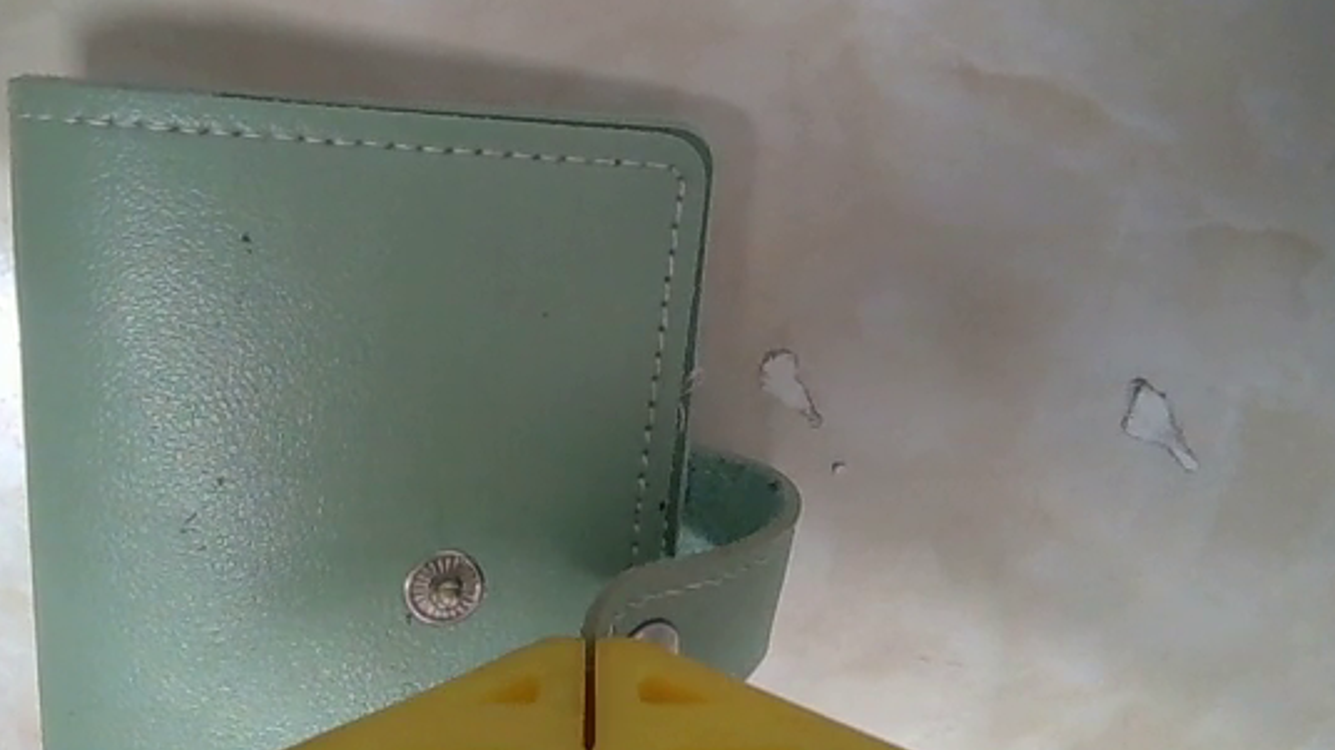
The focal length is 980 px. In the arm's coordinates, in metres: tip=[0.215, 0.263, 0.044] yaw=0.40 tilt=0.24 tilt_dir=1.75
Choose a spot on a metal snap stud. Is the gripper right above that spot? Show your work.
Metal snap stud: at (444, 584)
Spot straight below the gripper: (579, 570)
Gap right in the picture: about -0.015 m
Gap up in the picture: about 0.000 m
Picture right, in the arm's axes = (cos(yaw), sin(yaw)) = (cos(0.40), sin(0.40)) = (0.921, 0.389)
Picture up, in the arm's axes = (-sin(yaw), cos(yaw)) = (-0.389, 0.921)
Move = gap right * picture right + gap up * picture up = -0.015 * (0.921, 0.389) + 0.000 * (-0.389, 0.921) = (-0.014, -0.006) m
Goal = tip + move = (0.215, 0.263) + (-0.014, -0.006) = (0.201, 0.257) m
Length of the move = sqrt((-0.014)^2 + (-0.006)^2) = 0.015 m
Lined up (within 0.02 m)? 0.015 < 0.02, so yes
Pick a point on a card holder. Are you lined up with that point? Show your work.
Card holder: at (349, 427)
Spot straight below the gripper: (579, 570)
Gap right in the picture: about -0.025 m
Gap up in the picture: about 0.019 m
Picture right, in the arm's axes = (cos(yaw), sin(yaw)) = (cos(0.40), sin(0.40)) = (0.921, 0.389)
Picture up, in the arm's axes = (-sin(yaw), cos(yaw)) = (-0.389, 0.921)
Move = gap right * picture right + gap up * picture up = -0.025 * (0.921, 0.389) + 0.019 * (-0.389, 0.921) = (-0.030, 0.008) m
Goal = tip + move = (0.215, 0.263) + (-0.030, 0.008) = (0.185, 0.271) m
Length of the move = sqrt((-0.030)^2 + 0.008^2) = 0.031 m
Lined up (within 0.02 m)? 0.031 >= 0.02, so no
